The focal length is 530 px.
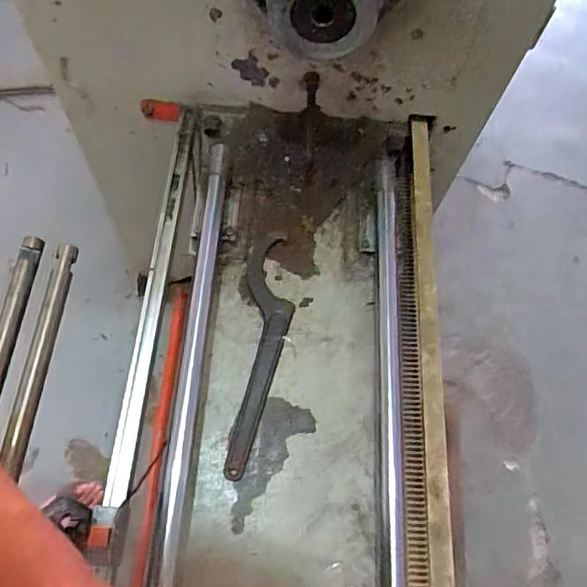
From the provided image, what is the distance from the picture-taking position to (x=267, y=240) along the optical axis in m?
0.733

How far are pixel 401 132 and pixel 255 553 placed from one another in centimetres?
62.7

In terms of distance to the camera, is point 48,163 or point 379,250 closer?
point 379,250

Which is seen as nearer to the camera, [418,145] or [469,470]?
[418,145]

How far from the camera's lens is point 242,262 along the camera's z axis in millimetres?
715

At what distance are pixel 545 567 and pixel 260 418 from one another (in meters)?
1.023

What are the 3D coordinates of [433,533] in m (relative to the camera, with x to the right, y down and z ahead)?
(0.158, 0.270, 0.592)

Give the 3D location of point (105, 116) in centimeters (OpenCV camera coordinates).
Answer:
(-32.4, -30.4, 90.7)

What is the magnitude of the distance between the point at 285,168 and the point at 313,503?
46.4 centimetres

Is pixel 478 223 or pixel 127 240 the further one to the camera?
pixel 478 223

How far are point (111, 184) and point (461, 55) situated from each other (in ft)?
2.519

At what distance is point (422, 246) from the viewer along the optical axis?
750 millimetres

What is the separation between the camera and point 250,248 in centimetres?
72.0

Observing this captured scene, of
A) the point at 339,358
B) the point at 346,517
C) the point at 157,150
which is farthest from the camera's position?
the point at 157,150

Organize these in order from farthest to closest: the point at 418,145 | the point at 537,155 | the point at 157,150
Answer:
the point at 537,155 → the point at 157,150 → the point at 418,145

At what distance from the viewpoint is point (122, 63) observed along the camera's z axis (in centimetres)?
78.4

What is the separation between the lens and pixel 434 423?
0.641 meters

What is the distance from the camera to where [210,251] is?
2.356 feet

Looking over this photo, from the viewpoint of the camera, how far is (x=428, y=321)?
0.703 m

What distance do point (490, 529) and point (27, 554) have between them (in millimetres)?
1235

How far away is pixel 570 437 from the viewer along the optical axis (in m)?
1.411

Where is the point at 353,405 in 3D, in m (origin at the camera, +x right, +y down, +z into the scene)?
(0.074, 0.138, 0.650)

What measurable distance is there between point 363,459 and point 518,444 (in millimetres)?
878
